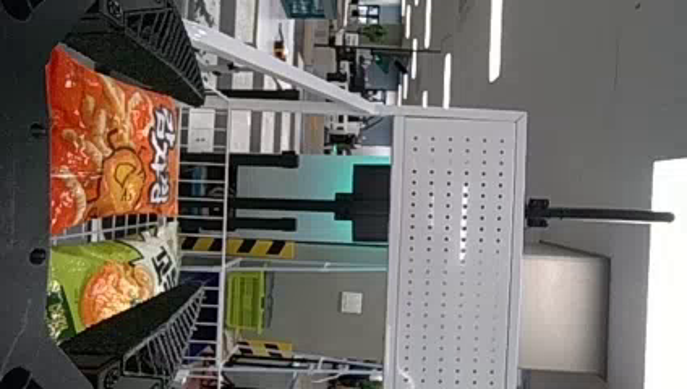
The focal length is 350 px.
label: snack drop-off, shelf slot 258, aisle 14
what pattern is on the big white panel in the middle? rows of small dark holes
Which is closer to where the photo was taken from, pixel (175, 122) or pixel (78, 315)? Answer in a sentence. Between pixel (175, 122) and pixel (78, 315), the lens is nearest to pixel (78, 315).
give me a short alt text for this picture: a sideways view of a robot gripper in front of two bright snack bags on a white wire rack.
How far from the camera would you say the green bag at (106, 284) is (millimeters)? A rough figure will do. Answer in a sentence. The distance from the camera to the green bag at (106, 284) is 331 mm.
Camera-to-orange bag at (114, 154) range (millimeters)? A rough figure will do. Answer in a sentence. The orange bag at (114, 154) has a depth from the camera of 327 mm.
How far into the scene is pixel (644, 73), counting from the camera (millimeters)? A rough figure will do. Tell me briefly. The distance from the camera to pixel (644, 73) is 1949 mm.
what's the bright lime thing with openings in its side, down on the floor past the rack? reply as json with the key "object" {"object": "plastic crate"}
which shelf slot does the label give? the label gives shelf slot 258.
